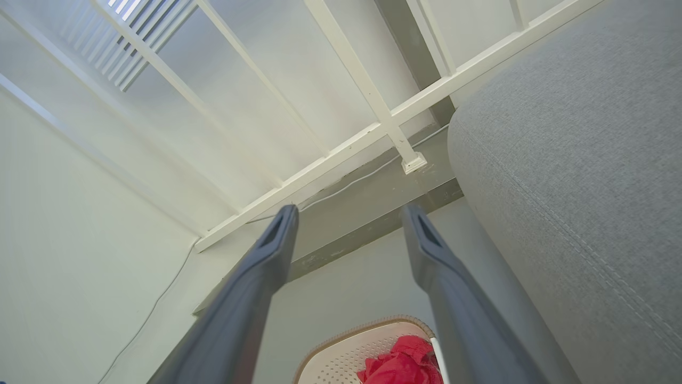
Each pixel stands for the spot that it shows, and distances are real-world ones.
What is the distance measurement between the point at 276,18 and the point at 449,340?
3.091 feet

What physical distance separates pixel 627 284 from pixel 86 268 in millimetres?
1178

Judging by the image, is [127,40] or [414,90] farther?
[414,90]

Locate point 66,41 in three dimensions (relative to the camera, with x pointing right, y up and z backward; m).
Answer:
(-0.748, 0.413, -0.658)

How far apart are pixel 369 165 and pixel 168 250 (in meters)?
0.80

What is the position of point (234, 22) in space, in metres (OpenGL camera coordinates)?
(-0.325, 0.521, -0.783)

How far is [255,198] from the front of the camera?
112.2cm

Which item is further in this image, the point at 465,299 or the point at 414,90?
the point at 414,90

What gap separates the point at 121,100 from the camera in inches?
31.75

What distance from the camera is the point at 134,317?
87.5cm

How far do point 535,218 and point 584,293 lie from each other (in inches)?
2.85

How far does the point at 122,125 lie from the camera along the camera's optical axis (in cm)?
81.1

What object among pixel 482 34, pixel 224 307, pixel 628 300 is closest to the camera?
pixel 224 307

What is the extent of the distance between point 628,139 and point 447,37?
2.430 feet

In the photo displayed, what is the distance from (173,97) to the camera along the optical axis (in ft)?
2.91

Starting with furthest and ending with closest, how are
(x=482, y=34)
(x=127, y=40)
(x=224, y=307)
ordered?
1. (x=482, y=34)
2. (x=127, y=40)
3. (x=224, y=307)

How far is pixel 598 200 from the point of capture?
19.6 centimetres

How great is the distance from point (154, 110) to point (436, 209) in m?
0.97

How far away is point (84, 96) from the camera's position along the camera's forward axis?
744mm

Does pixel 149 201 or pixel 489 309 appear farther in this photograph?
pixel 149 201

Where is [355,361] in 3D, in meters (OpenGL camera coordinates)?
(0.028, -0.328, -0.502)

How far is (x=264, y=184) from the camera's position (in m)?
1.12

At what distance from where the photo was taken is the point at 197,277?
3.298 feet
